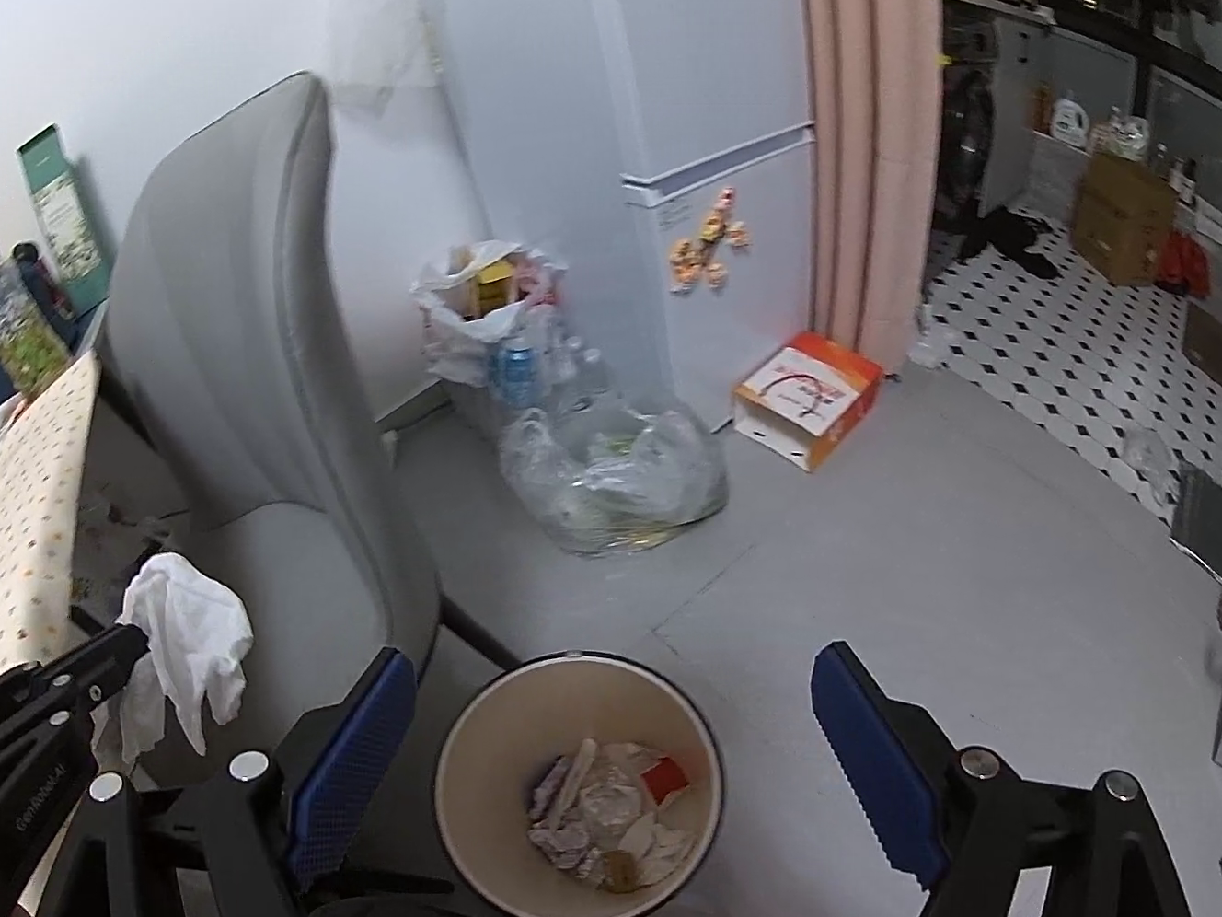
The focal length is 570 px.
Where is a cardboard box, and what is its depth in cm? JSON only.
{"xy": [812, 392], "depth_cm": 105.6}
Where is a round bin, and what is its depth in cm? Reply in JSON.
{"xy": [536, 713], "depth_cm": 52.9}
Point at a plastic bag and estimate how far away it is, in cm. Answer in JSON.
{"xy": [613, 475], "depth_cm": 90.5}
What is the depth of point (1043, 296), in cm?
133.8
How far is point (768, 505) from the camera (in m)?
1.04
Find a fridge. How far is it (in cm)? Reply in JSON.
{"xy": [618, 14], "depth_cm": 50.8}
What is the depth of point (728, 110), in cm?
70.4
